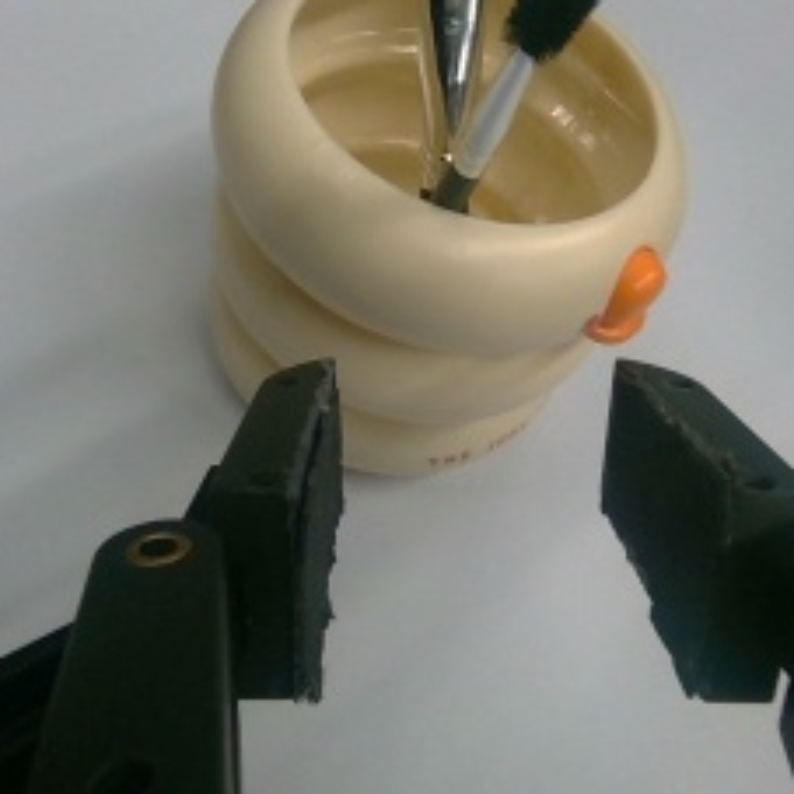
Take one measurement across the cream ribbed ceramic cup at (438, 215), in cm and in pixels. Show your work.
Real size ≈ 9.5 cm
Edge pixels: (220, 212), (678, 219)
Size in pixels = √((678 − 220)² + (219 − 212)²) = 458 px
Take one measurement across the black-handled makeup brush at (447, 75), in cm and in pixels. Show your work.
Real size ≈ 1.3 cm
Edge pixels: (421, 75), (477, 75)
Size in pixels = 477 − 421 = 56 px
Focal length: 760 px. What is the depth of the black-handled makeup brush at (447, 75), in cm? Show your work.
Distance = focal length × real size ÷ size in pixels = 760 × 1.3 ÷ 56 = 17.6 cm
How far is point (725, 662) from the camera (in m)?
0.077
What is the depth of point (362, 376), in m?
0.161
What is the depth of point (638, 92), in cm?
16.7
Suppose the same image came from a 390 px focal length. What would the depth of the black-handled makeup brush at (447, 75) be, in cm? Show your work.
Distance = focal length × real size ÷ size in pixels = 390 × 1.3 ÷ 56 = 9.1 cm
